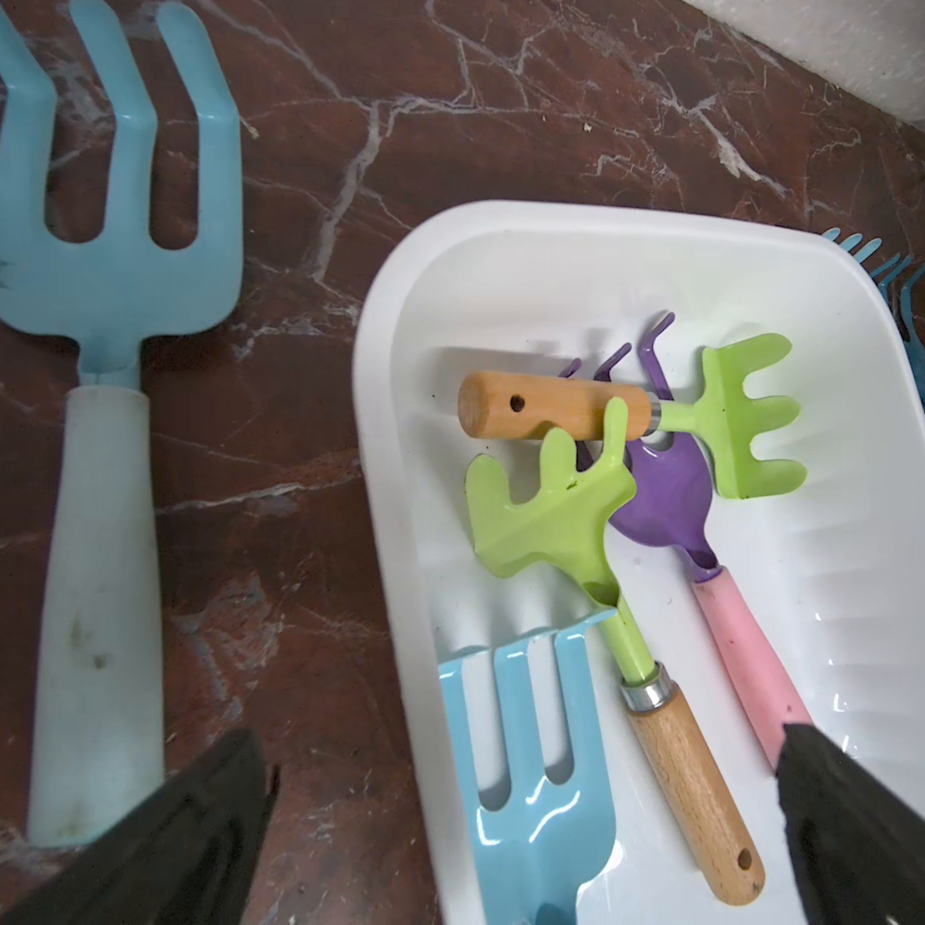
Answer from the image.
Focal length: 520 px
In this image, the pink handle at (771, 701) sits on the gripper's right.
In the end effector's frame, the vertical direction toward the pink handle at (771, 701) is down.
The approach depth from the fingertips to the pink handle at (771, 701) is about 9.5 cm.
